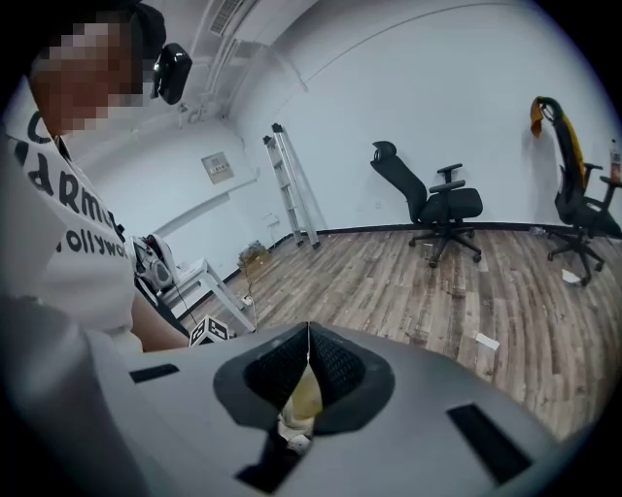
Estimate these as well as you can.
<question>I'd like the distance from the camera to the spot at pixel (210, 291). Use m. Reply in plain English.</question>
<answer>The z-distance from the camera to the spot at pixel (210, 291) is 2.30 metres.</answer>
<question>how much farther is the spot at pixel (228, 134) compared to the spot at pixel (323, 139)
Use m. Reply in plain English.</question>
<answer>Depth-wise, the spot at pixel (228, 134) exceeds the spot at pixel (323, 139) by 0.65 metres.</answer>
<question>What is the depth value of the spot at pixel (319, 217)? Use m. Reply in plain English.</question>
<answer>Seen from the camera, the spot at pixel (319, 217) lies at a depth of 2.40 metres.</answer>
